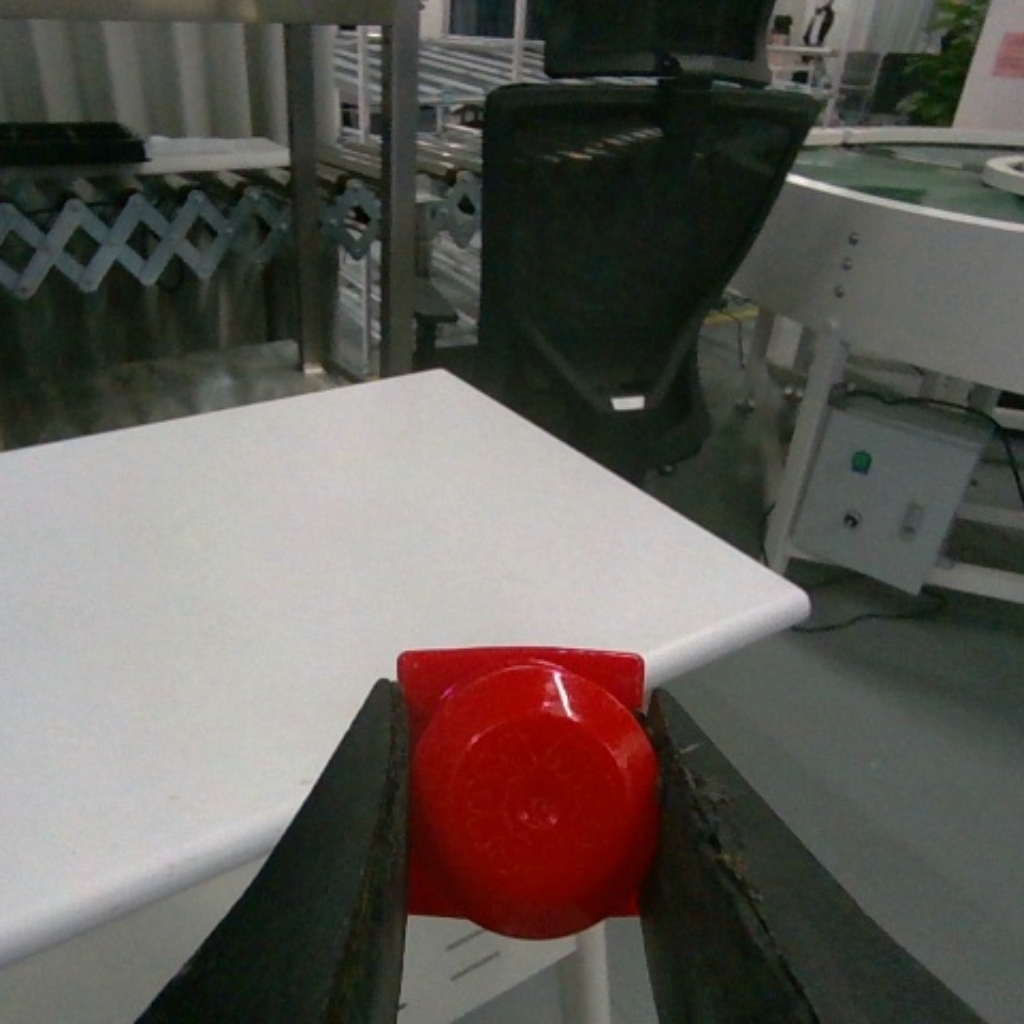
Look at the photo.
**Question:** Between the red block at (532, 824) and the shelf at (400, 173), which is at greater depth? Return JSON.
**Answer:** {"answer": "shelf"}

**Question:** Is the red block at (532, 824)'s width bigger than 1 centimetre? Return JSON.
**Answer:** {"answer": true}

